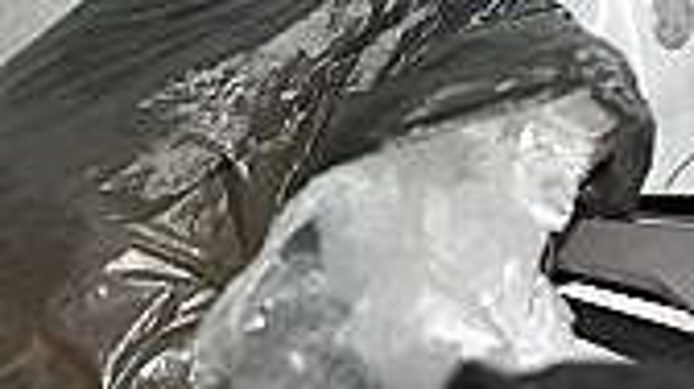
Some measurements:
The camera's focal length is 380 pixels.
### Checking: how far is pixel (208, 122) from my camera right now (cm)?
13.4 centimetres

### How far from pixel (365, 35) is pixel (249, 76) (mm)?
45 millimetres

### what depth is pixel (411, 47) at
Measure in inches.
5.4 inches

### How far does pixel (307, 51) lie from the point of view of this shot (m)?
0.136 metres

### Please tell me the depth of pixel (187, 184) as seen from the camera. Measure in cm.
13.5 centimetres

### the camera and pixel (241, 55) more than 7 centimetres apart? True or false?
true

